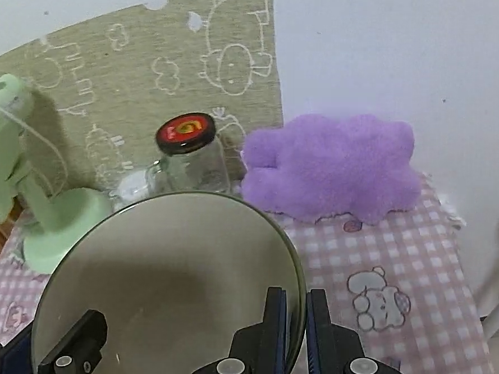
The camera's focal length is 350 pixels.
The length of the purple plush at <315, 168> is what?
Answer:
21.4 cm
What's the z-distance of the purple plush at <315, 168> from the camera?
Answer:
40.7 cm
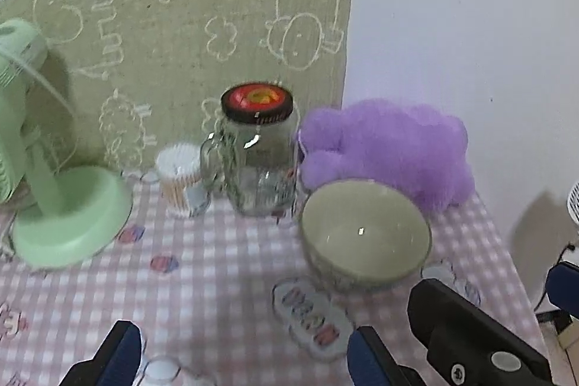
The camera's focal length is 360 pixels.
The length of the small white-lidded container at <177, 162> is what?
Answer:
8.7 cm
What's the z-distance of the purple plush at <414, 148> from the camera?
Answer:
37.2 cm
